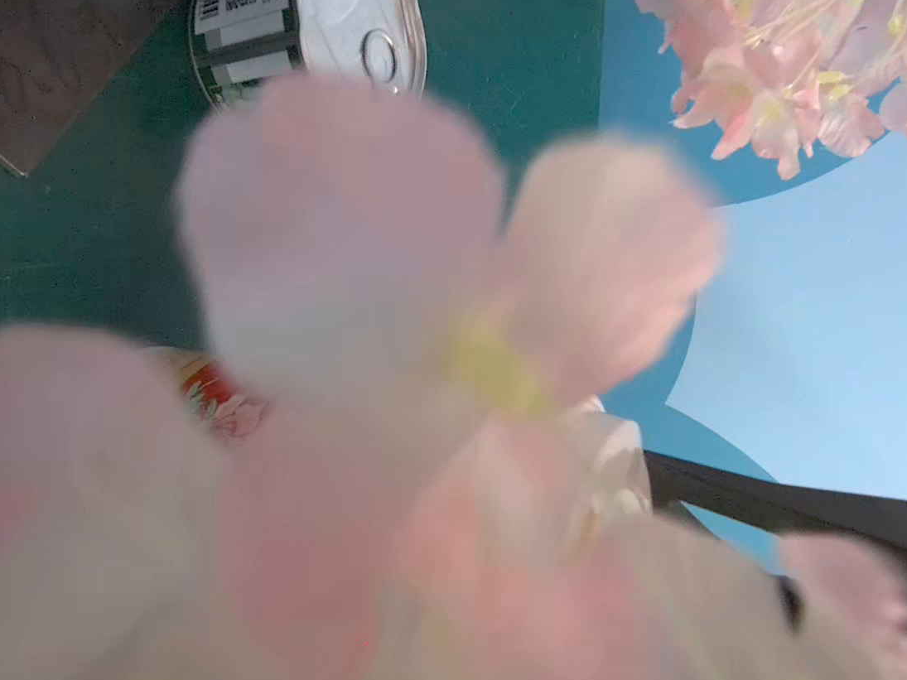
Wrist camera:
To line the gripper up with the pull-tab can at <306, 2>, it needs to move 0.04 meters left.
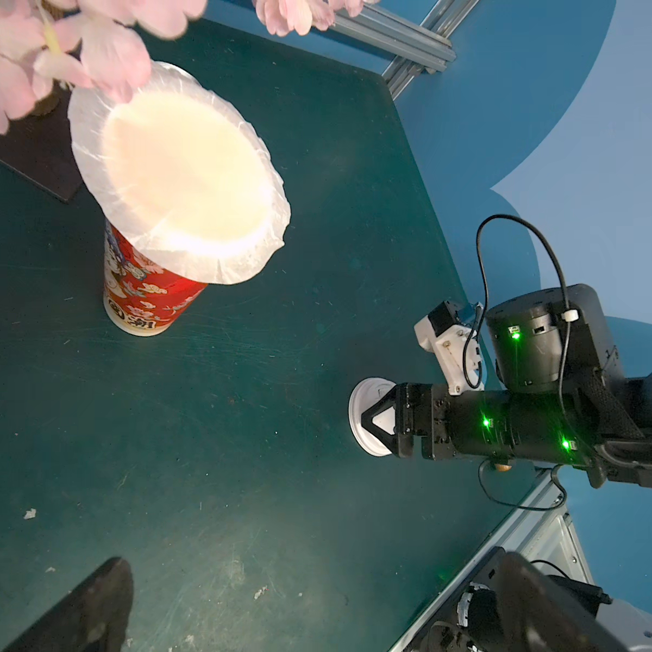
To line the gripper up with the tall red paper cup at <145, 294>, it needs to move 0.11 meters left.
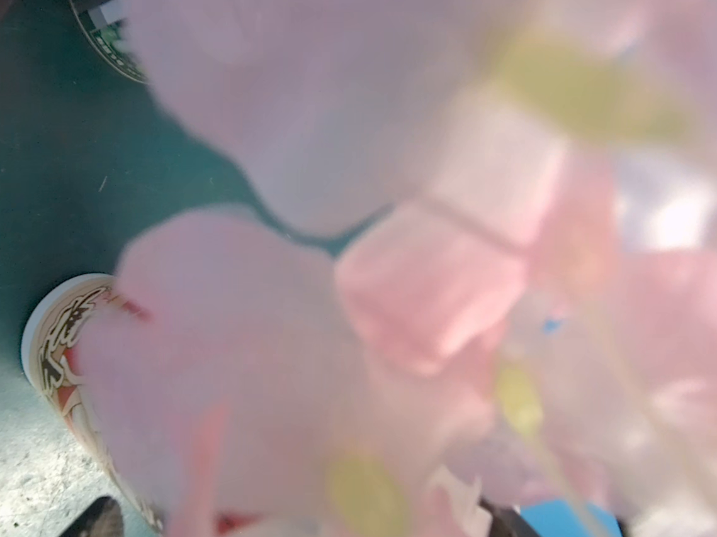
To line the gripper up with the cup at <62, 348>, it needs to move 0.09 meters left.
